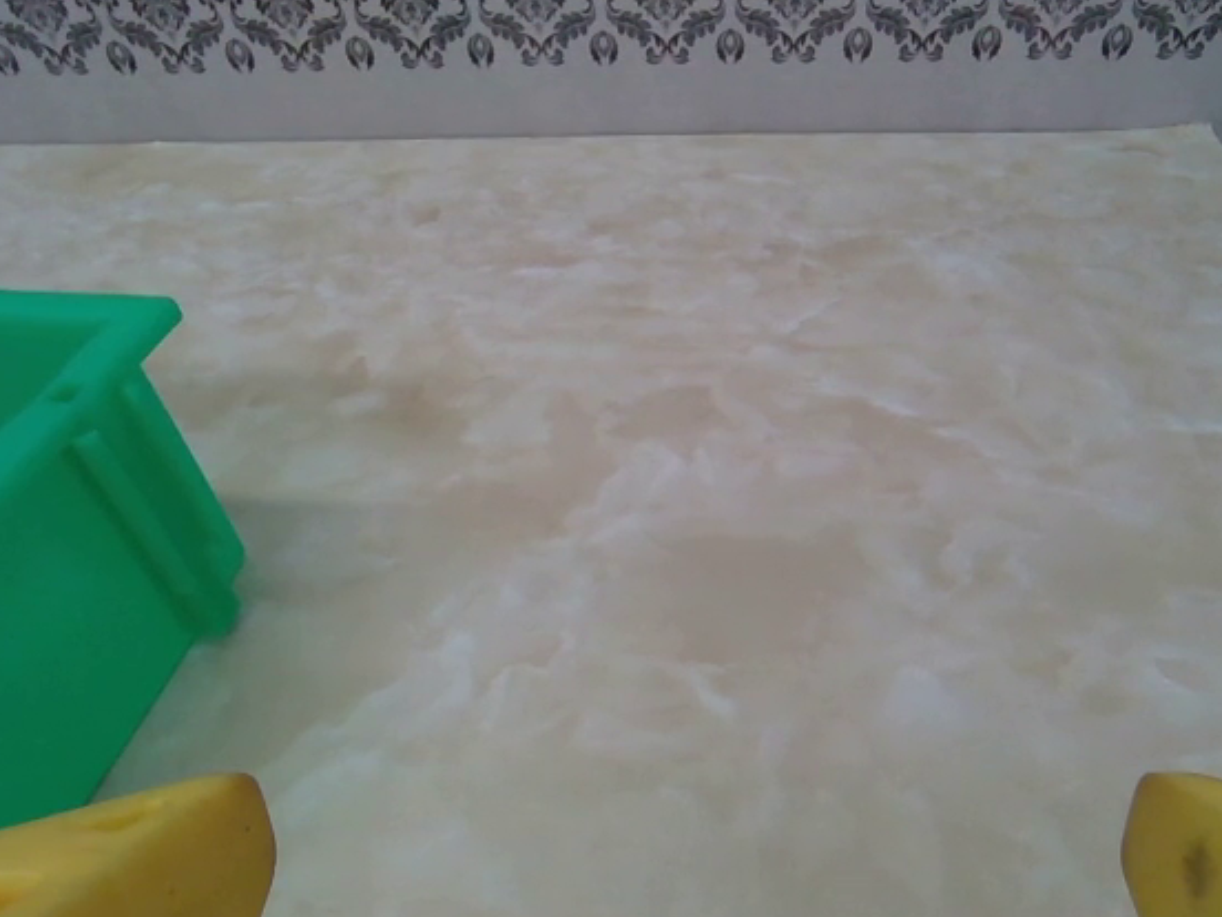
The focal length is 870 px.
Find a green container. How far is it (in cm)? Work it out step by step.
Location: (111, 541)
Endpoints: (115, 297), (115, 760)
Size in pixels = 760 - 297 = 463 px
Physical size ≈ 10.4 cm
Depth = focal length · physical size / size in pixels = 870 · 10.4 / 463 = 19.5 cm
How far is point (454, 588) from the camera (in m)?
0.232
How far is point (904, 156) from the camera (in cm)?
41.3
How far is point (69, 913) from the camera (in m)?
0.065
